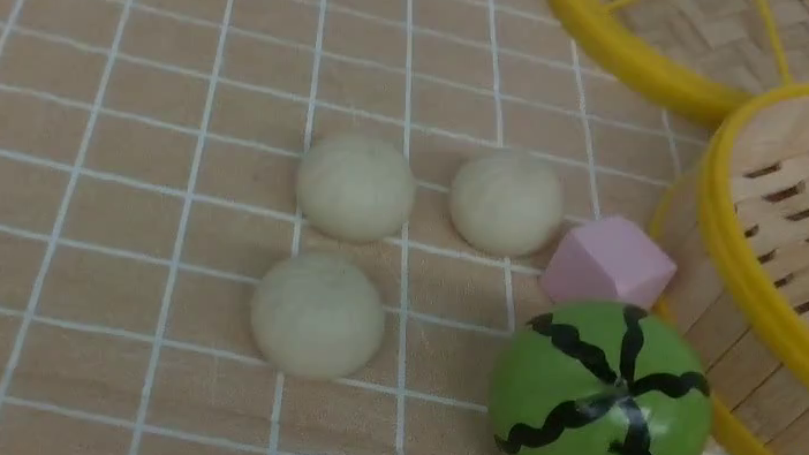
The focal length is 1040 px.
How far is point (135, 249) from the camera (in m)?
0.415
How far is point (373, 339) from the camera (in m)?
0.385
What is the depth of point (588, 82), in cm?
56.1
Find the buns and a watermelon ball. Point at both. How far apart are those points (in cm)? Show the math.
Buns: pixel (318, 313), depth ≈ 37.4 cm
Watermelon ball: pixel (600, 403), depth ≈ 33.6 cm
Gap across the image ≈ 9.4 cm
Depth gap = 37.4 − 33.6 = 3.8 cm
Straight-line distance = √(gap across the image² + depth gap²) = √(9.4² + 3.8²) = 10.1 cm
